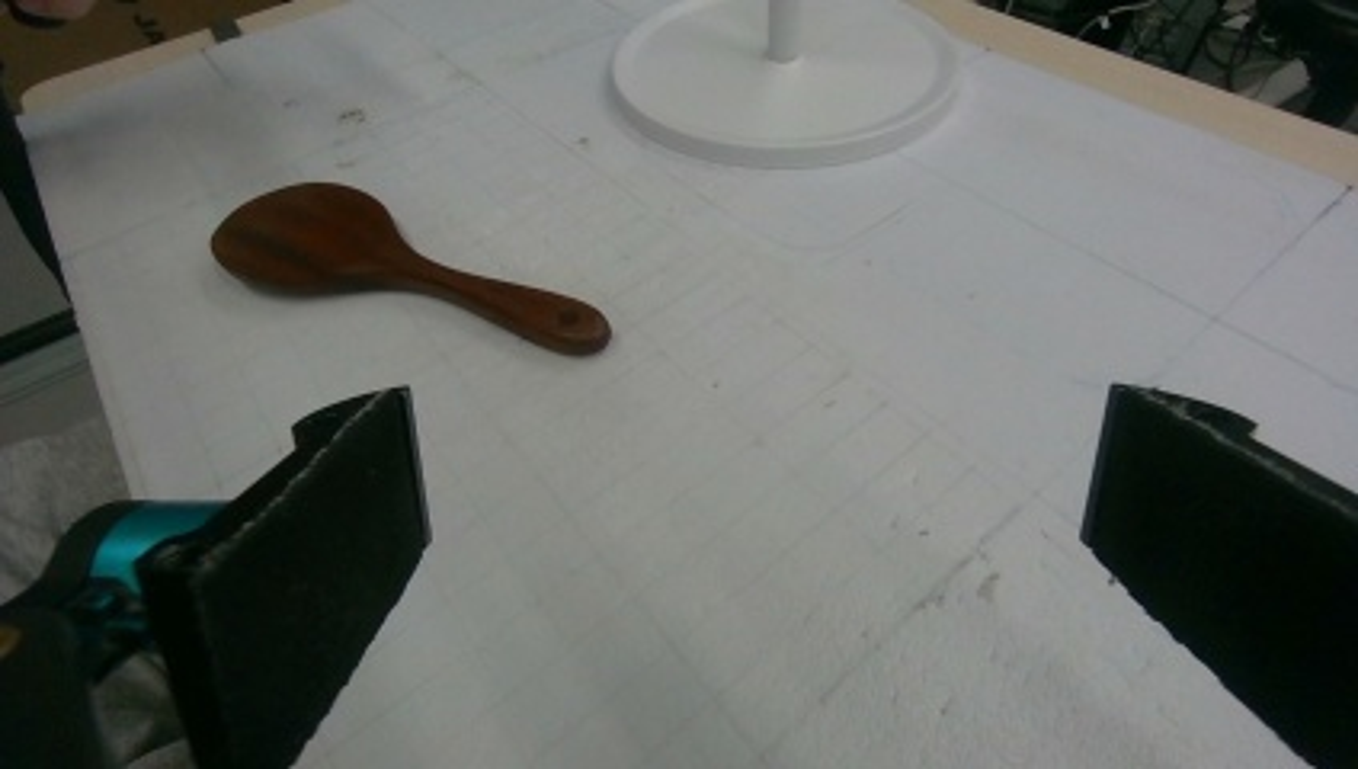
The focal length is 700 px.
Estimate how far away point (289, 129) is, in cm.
42.4
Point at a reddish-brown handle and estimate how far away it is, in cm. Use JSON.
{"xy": [546, 315], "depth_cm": 28.9}
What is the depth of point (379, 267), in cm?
31.4
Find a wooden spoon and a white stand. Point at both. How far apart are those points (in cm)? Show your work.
Wooden spoon: at (309, 241), depth ≈ 33.1 cm
White stand: at (779, 84), depth ≈ 40.0 cm
Offset in the image plane ≈ 25.7 cm
Depth offset = 40.0 − 33.1 = 6.9 cm
Distance = √(offset in the image plane² + depth offset²) = √(25.7² + 6.9²) = 26.6 cm
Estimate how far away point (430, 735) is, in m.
0.20
